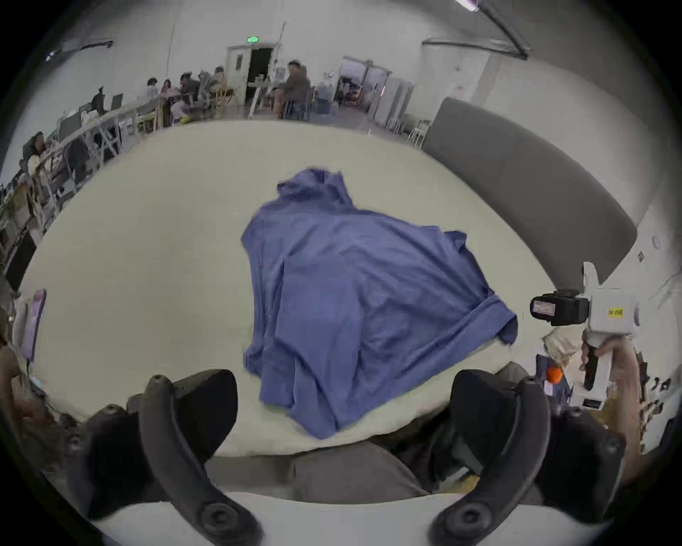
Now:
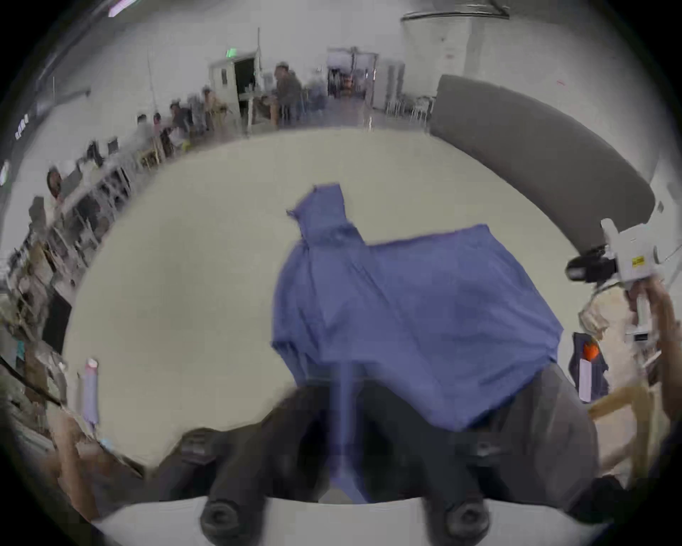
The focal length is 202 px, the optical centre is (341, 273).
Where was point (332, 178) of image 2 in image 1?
[318, 163]
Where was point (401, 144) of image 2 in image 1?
[393, 152]
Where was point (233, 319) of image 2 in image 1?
[184, 267]
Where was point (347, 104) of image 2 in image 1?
[350, 114]
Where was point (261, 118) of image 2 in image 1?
[264, 110]
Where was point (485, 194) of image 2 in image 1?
[467, 209]
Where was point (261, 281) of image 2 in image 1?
[224, 236]
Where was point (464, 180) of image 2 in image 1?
[447, 193]
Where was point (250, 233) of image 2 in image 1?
[225, 193]
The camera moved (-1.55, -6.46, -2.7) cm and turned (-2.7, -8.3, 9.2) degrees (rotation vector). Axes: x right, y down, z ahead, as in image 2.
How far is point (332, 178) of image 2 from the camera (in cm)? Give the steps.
Same point in image 1: (318, 163)
Lens distortion: too large to triangulate
Depth by eye ≈ 60.7 cm
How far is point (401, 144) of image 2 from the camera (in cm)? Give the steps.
Same point in image 1: (393, 152)
Lens distortion: too large to triangulate
Depth by eye ≈ 92.0 cm
